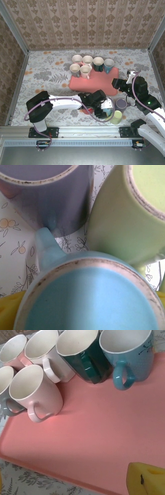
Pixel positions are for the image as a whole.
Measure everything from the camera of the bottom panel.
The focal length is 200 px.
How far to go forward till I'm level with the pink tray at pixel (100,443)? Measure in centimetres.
About 21.0 cm.
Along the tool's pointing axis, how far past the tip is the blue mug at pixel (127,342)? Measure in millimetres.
The blue mug at pixel (127,342): 286 mm.
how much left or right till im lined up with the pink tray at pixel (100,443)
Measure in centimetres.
Just about 6.9 cm to the right.
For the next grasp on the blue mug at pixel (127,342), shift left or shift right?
Right, judging by the image.
